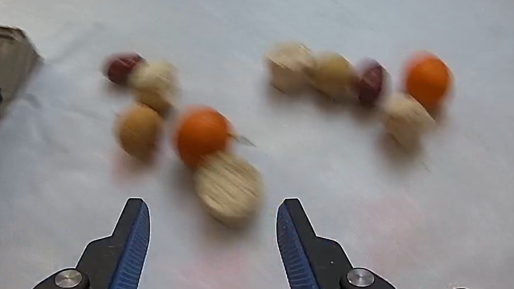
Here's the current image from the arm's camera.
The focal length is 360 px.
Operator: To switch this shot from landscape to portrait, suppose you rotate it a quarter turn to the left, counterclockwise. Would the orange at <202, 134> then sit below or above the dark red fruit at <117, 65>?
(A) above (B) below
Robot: A
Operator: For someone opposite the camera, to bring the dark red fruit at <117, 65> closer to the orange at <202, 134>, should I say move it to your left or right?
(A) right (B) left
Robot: B
